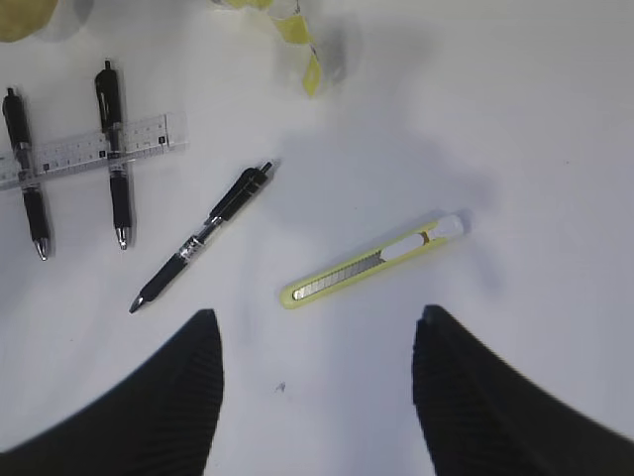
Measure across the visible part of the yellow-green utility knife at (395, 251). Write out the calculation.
Physical size ~ 12.6 cm
Edge pixels: (282, 302), (461, 222)
Size in the image = sqrt((461 - 282)**2 + (302 - 222)**2) = 196 px
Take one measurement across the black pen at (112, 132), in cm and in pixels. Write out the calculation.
Physical size ~ 13.9 cm
Edge pixels: (105, 69), (126, 248)
Size in the image = sqrt((126 - 105)**2 + (248 - 69)**2) = 180 px
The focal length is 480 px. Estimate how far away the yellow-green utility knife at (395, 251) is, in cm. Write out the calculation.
Depth = focal length * physical size / size in the image = 480 * 12.6 / 196 = 30.9 cm
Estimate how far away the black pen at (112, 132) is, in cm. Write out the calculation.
Depth = focal length * physical size / size in the image = 480 * 13.9 / 180 = 37.1 cm
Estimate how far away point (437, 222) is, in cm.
29.9
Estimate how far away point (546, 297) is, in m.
0.289
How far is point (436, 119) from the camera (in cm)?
31.6
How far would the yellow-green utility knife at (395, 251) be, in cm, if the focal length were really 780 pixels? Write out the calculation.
Depth = focal length * physical size / size in the image = 780 * 12.6 / 196 = 50.1 cm
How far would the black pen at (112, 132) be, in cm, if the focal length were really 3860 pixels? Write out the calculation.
Depth = focal length * physical size / size in the image = 3860 * 13.9 / 180 = 298.1 cm
